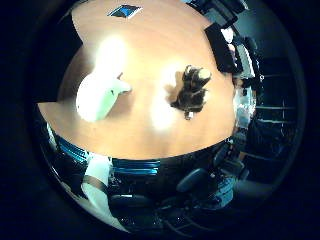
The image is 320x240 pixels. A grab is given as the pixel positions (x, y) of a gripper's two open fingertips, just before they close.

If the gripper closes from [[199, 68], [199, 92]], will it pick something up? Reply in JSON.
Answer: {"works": false, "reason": "finger_hits_object"}

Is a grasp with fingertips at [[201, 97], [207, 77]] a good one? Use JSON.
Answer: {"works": false, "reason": "finger_hits_object"}

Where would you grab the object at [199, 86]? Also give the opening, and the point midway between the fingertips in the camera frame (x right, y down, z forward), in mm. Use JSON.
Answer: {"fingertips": [[197, 110], [204, 87]], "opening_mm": 83, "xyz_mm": [100, -13, 231]}

